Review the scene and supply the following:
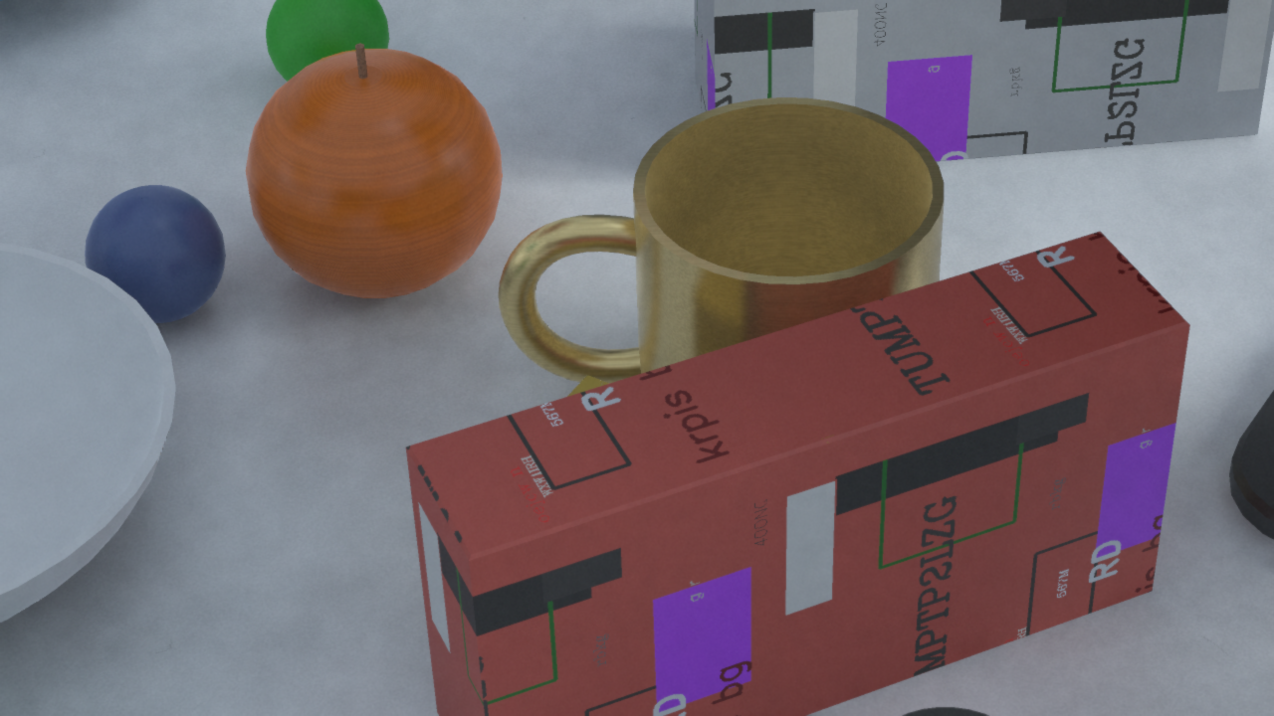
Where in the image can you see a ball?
(321, 31)

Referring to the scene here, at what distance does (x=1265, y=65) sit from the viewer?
2.585 feet

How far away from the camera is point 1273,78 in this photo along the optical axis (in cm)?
82.9

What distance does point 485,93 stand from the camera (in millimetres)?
835

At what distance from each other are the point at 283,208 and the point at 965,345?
0.218 m

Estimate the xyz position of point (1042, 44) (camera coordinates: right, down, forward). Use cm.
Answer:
(12.1, -9.4, 77.5)

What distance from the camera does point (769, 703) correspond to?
0.621 metres

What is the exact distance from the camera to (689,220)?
703 mm

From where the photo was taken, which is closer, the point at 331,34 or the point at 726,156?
the point at 726,156

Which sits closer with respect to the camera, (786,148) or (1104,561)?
(1104,561)

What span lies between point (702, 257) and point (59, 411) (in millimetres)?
181

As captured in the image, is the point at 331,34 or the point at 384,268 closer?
the point at 384,268

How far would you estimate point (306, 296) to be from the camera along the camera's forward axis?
2.490ft

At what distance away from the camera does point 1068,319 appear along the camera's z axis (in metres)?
0.602

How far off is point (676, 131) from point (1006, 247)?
13.3cm

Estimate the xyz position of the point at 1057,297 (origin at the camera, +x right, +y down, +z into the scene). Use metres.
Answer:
(0.099, -0.014, 0.608)

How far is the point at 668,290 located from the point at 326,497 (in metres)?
0.113

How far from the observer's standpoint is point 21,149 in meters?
0.819
